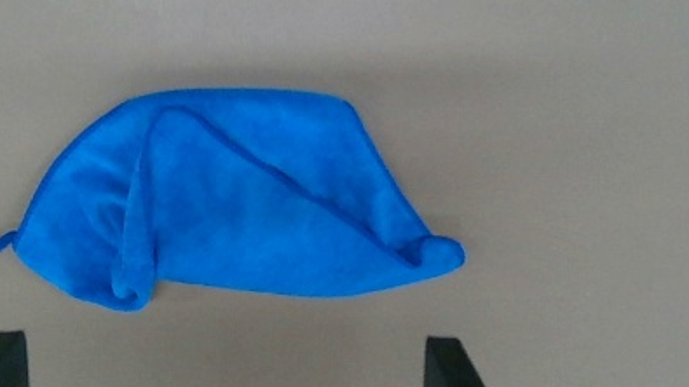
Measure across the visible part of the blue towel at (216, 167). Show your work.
Physical size ≈ 15.1 cm
Edges: (211, 90), (224, 287)
Size in pixels = √((224 - 211)² + (287 - 90)²) = 197 px
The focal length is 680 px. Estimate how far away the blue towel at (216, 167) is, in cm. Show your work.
Depth = focal length · physical size / size in pixels = 680 · 15.1 / 197 = 52.1 cm
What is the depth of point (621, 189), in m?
0.518
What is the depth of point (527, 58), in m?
0.499
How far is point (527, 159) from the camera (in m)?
0.513
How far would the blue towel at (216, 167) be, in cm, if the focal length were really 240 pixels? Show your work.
Depth = focal length · physical size / size in pixels = 240 · 15.1 / 197 = 18.4 cm
